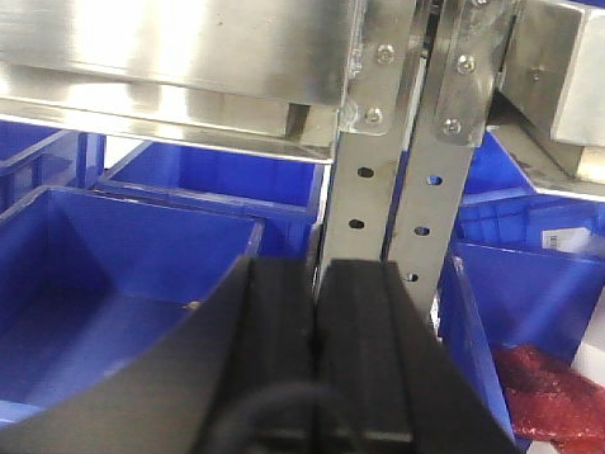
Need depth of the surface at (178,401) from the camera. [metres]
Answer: Estimated at 0.075 meters.
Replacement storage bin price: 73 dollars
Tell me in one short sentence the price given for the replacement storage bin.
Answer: The replacement storage bin costs 73 dollars.
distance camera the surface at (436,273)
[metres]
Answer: I'd estimate 0.548 meters.
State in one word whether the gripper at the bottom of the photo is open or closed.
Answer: Closed
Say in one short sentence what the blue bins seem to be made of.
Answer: The blue bins seem to be made of plastic.
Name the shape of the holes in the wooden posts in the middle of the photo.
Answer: Round, but the posts are metal.
